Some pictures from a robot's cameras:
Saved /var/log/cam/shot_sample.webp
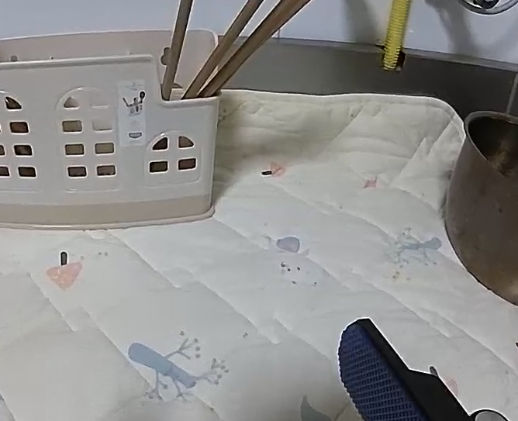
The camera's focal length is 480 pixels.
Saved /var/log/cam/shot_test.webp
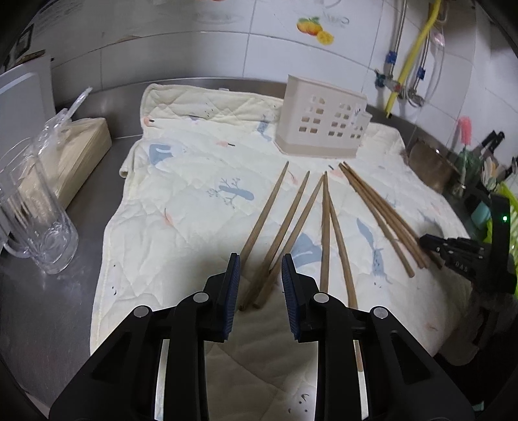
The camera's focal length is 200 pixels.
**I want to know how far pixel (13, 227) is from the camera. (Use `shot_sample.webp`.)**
Roughly 0.352 metres

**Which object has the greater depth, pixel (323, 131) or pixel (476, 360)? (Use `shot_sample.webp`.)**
Pixel (323, 131)

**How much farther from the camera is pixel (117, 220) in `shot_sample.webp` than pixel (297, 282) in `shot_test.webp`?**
0.284 metres

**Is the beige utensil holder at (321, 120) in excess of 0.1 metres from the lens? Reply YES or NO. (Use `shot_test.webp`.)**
YES

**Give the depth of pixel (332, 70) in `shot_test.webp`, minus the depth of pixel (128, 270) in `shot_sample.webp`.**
0.055 metres

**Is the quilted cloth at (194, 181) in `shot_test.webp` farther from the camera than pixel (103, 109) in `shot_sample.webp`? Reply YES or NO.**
NO

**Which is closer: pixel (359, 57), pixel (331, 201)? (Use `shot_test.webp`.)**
Pixel (331, 201)

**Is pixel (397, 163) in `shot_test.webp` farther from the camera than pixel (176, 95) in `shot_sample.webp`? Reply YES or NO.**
YES

